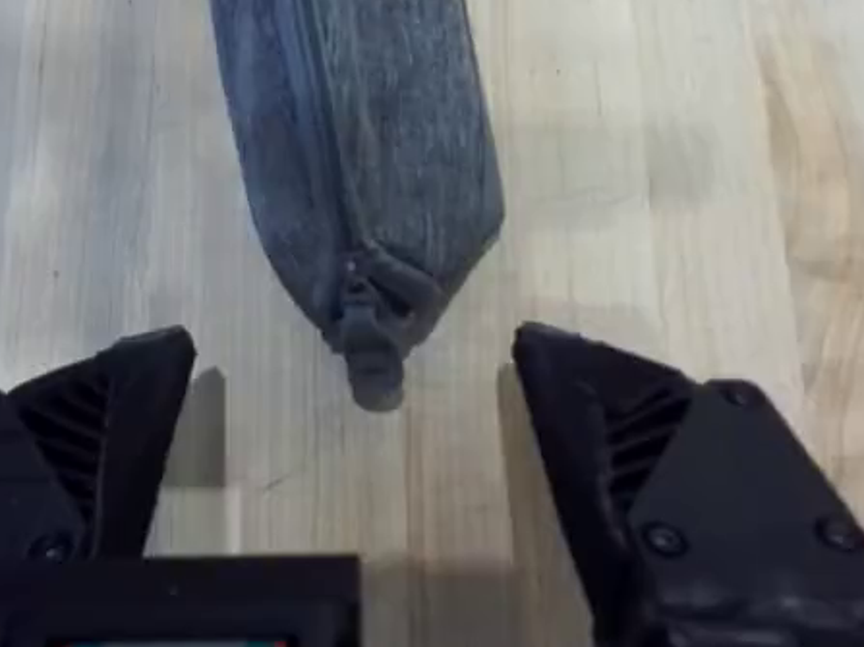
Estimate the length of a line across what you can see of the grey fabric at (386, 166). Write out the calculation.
Actual size ≈ 7.9 cm
Endpoints: (248, 195), (492, 145)
Size in the image = √((492 - 248)² + (195 - 145)²) = 249 px
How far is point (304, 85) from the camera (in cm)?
18.7
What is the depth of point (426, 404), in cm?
24.3
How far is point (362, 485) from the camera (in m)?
0.24
